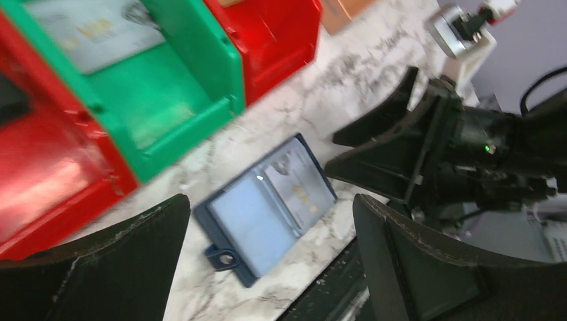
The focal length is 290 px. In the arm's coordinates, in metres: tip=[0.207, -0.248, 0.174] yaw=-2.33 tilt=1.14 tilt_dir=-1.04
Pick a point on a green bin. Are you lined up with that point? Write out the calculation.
Green bin: at (164, 97)
Spot straight below the gripper: (192, 209)
Gap right in the picture ≈ -0.035 m
Gap up in the picture ≈ 0.108 m
Picture right, in the arm's axes = (cos(yaw), sin(yaw)) = (cos(-2.33), sin(-2.33)) = (-0.688, -0.725)
Picture up, in the arm's axes = (-sin(yaw), cos(yaw)) = (0.725, -0.688)
Move = gap right * picture right + gap up * picture up = -0.035 * (-0.688, -0.725) + 0.108 * (0.725, -0.688) = (0.102, -0.049) m
Target = tip + move = (0.207, -0.248) + (0.102, -0.049) = (0.309, -0.297) m
Length of the move = sqrt(0.102^2 + (-0.049)^2) = 0.113 m
Lined up (within 0.02 m)? 0.113 >= 0.02, so no
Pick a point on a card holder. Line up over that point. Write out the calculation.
Card holder: at (257, 215)
Spot straight below the gripper: (192, 209)
Gap right in the picture ≈ 0.066 m
Gap up in the picture ≈ -0.005 m
Picture right, in the arm's axes = (cos(yaw), sin(yaw)) = (cos(-2.33), sin(-2.33)) = (-0.688, -0.725)
Picture up, in the arm's axes = (-sin(yaw), cos(yaw)) = (0.725, -0.688)
Move = gap right * picture right + gap up * picture up = 0.066 * (-0.688, -0.725) + (-0.005) * (0.725, -0.688) = (-0.049, -0.044) m
Target = tip + move = (0.207, -0.248) + (-0.049, -0.044) = (0.158, -0.292) m
Length of the move = sqrt((-0.049)^2 + (-0.044)^2) = 0.066 m
Lined up before moving (within 0.02 m)? 0.066 >= 0.02, so no
